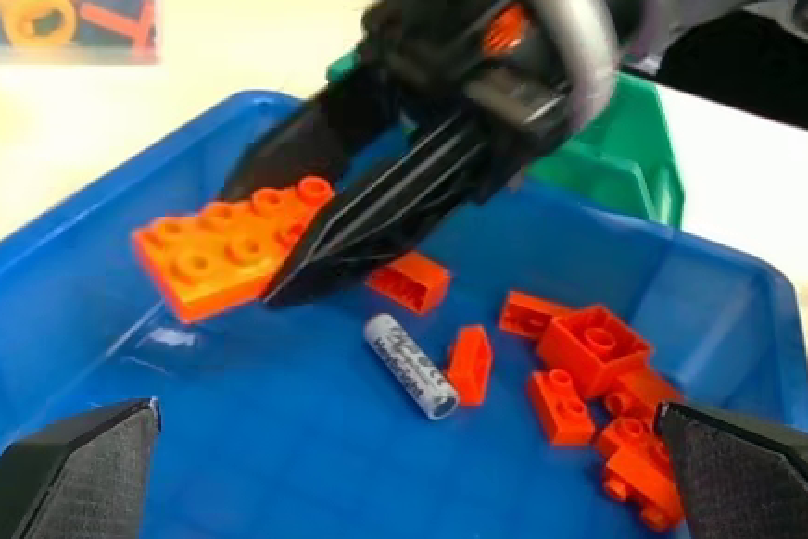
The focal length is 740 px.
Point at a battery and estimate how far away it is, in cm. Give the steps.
Location: (410, 365)
Opposite edges: (372, 318), (449, 413)
Size in the image = sqrt((449 - 372)^2 + (413 - 318)^2) = 122 px
Actual size: about 4.6 cm
Depth = focal length * actual size / size in the image = 740 * 4.6 / 122 = 27.9 cm
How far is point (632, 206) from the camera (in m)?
0.292
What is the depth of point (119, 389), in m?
0.245
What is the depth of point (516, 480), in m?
0.247
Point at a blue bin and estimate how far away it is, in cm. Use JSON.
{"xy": [410, 530], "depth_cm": 22.4}
